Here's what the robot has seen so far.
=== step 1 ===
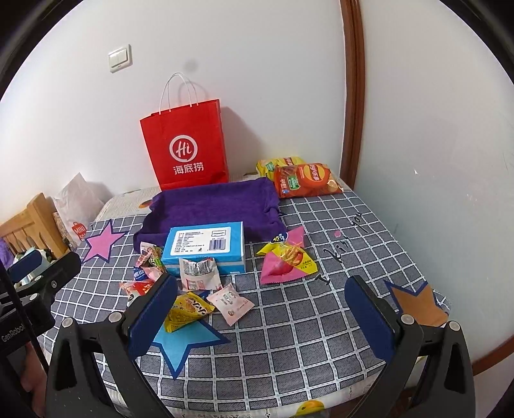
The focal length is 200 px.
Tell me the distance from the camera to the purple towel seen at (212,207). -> around 53.5 cm
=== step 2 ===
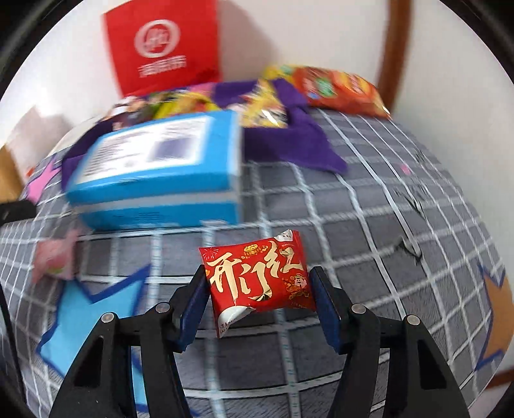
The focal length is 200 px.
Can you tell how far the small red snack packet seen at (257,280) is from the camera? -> around 9.8 cm
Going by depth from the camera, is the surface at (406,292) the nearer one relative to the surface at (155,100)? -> yes
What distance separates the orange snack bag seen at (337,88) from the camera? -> around 27.6 cm
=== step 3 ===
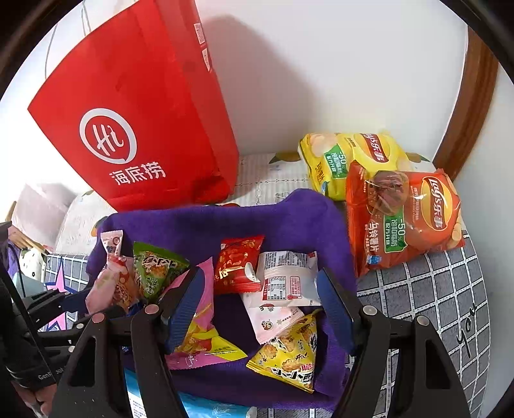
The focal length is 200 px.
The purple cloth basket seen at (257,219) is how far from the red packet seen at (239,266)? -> around 6.0 cm
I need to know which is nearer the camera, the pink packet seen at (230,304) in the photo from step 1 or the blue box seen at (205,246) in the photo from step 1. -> the pink packet
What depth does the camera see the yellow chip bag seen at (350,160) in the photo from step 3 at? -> around 22.2 cm
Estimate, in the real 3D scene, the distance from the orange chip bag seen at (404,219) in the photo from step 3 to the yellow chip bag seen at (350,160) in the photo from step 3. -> around 9.9 cm
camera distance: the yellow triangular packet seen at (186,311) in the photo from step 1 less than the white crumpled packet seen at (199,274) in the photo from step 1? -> yes
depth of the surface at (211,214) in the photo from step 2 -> around 13.9 cm
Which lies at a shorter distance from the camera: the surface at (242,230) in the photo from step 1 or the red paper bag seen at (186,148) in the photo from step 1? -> the surface at (242,230) in the photo from step 1
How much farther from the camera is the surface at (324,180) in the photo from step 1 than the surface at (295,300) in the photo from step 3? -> 37.8 cm
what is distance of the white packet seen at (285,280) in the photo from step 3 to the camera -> around 18.0 cm
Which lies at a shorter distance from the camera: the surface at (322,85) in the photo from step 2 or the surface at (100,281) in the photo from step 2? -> the surface at (100,281) in the photo from step 2
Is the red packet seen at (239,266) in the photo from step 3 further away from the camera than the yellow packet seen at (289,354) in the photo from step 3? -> yes
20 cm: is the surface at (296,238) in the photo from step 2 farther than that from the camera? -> no
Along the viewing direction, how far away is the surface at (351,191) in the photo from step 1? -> around 58.0 cm
